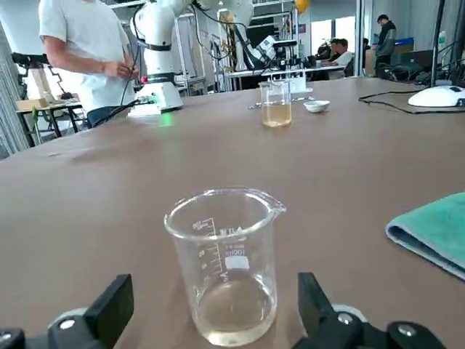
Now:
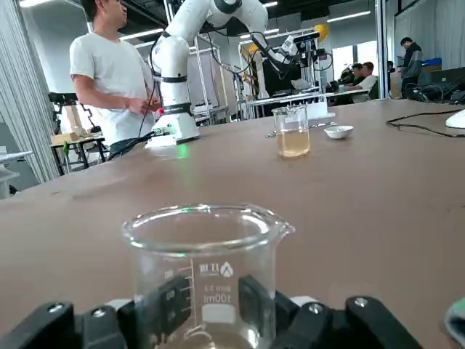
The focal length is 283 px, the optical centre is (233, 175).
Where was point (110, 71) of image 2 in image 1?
[85, 34]
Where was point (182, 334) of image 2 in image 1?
moved
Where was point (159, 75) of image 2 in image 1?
[143, 42]
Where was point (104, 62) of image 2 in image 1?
[78, 24]
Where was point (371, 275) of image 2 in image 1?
[341, 209]
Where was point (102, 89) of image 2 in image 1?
[76, 53]
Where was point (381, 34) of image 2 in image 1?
[359, 11]
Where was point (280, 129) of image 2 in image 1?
[265, 101]
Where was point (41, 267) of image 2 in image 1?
[69, 212]
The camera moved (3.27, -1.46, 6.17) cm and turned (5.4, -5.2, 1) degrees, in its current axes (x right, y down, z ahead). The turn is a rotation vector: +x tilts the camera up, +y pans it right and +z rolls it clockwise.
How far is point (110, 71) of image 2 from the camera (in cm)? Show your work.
Same point in image 1: (85, 34)
Lens distortion: small
Corrected for the turn = (85, 34) rotated by (-5.4, 5.2, -1) degrees = (119, 73)
Shift in x = 119 - 110 = 9 px, too small to triangulate
Estimated depth ~ 158.2 cm
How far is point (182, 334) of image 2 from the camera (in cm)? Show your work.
Same point in image 1: it moved, so can't triangulate
Estimated depth ~ 9.9 cm
